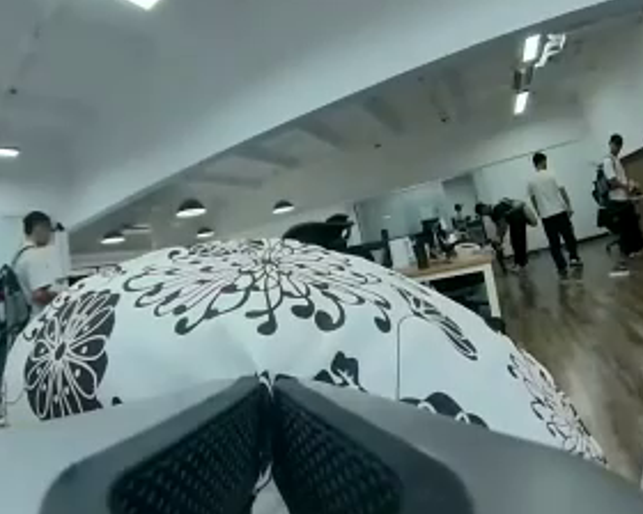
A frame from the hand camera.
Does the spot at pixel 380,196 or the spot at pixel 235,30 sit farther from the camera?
spot at pixel 380,196

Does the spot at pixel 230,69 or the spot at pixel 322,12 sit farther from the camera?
spot at pixel 230,69

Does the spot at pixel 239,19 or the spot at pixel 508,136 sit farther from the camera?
spot at pixel 508,136

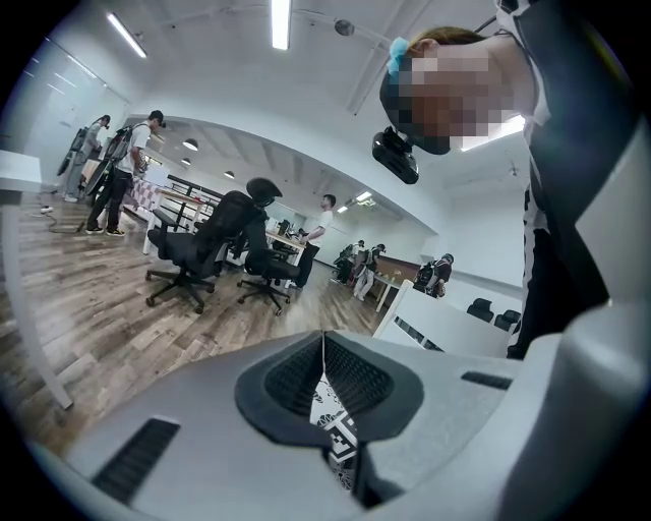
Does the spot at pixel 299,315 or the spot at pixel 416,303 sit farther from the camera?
spot at pixel 299,315

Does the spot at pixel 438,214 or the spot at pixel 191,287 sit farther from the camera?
spot at pixel 438,214

